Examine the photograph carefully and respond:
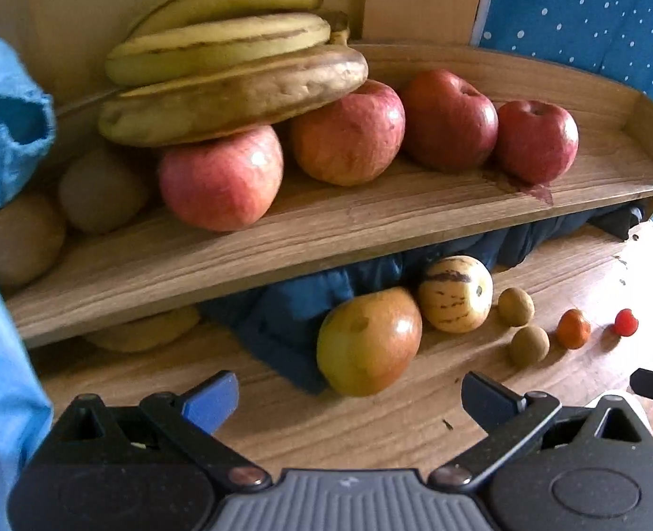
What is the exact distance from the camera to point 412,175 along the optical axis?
21.1 centimetres

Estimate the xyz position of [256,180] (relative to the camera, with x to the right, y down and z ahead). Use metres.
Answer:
(-0.031, -0.038, 0.150)

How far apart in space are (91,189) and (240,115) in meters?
0.096

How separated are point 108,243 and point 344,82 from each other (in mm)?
151

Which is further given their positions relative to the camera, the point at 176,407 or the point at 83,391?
the point at 83,391

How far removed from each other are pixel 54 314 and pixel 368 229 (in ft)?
0.589

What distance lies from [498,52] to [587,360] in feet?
0.812

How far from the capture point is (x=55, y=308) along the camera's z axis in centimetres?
14.8

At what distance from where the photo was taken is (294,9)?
155 millimetres

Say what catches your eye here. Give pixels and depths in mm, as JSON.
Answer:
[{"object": "yellow-brown pear-shaped fruit", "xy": [368, 342], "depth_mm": 169}, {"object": "red cherry tomato", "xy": [626, 322], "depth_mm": 203}, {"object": "striped pale melon", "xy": [456, 293], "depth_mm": 189}, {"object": "wooden shelf", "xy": [328, 226], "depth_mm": 183}]

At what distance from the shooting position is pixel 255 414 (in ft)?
0.605

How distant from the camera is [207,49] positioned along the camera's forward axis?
4.93 inches

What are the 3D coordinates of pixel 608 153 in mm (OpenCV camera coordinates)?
(289, -124, 262)

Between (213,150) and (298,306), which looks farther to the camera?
(298,306)

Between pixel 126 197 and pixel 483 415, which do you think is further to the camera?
pixel 126 197

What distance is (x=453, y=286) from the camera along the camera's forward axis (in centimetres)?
19.0

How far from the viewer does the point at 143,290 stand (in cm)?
15.8

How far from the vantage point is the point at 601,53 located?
22.7 centimetres
